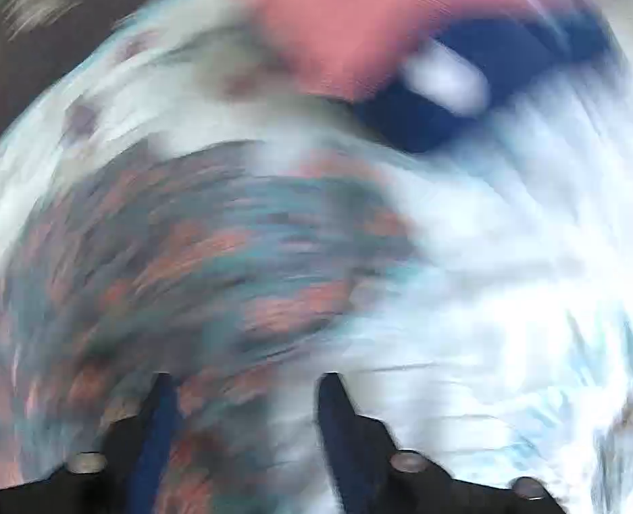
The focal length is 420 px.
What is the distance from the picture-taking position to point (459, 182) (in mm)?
179

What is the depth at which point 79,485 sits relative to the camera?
61mm

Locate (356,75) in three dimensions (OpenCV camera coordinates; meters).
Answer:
(0.019, -0.075, 0.163)

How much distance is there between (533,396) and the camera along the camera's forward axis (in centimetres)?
11.6

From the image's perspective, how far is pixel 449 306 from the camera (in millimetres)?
147

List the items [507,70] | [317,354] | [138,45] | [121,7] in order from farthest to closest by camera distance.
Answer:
1. [121,7]
2. [138,45]
3. [507,70]
4. [317,354]

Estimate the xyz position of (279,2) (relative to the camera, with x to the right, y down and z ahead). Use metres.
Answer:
(-0.013, -0.125, 0.178)

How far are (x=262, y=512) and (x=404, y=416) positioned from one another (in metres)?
0.058

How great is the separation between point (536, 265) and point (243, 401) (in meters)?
0.123

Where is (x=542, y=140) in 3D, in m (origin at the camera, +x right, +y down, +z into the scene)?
(0.115, -0.059, 0.183)

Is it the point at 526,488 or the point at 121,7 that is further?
the point at 121,7

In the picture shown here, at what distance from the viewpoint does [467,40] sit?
0.528ft

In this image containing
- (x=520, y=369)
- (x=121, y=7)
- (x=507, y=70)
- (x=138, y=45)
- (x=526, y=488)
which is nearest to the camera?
(x=526, y=488)

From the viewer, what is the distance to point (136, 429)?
8.3cm

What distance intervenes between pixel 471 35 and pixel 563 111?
0.267ft

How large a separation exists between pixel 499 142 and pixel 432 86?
4.8 cm

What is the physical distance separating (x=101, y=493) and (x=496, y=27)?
220mm

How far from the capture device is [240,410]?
14.7 cm

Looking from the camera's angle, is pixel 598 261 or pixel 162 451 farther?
pixel 598 261

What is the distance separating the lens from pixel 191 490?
135 millimetres

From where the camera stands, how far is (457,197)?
0.175 metres
